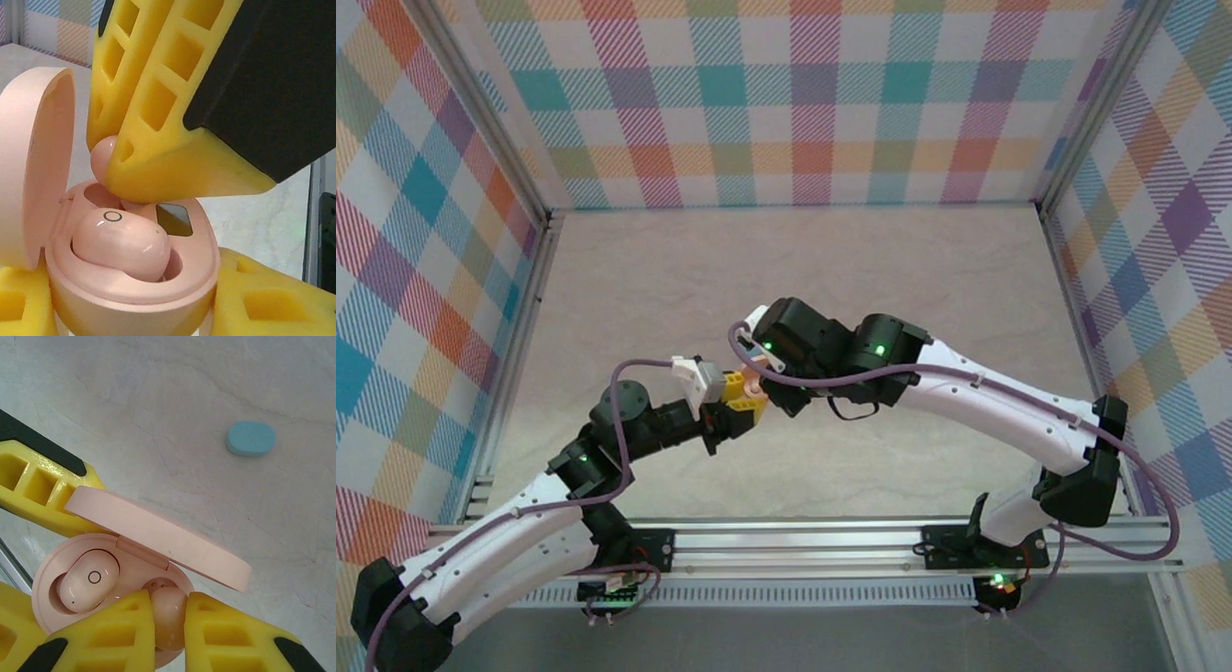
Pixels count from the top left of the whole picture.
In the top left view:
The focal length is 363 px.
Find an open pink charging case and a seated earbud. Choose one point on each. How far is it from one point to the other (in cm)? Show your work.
Open pink charging case: pixel (196, 267), depth ≈ 7.2 cm
Seated earbud: pixel (117, 244), depth ≈ 7.1 cm
Offset across the image ≈ 1.7 cm
Depth offset = 7.2 − 7.1 = 0.1 cm
Straight-line distance = √(offset across the image² + depth offset²) = √(1.7² + 0.1²) = 1.7 cm
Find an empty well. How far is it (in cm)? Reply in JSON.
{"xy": [175, 263], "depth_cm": 7.6}
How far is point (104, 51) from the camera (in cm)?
10.2
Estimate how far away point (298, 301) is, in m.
0.064
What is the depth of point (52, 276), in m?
0.069
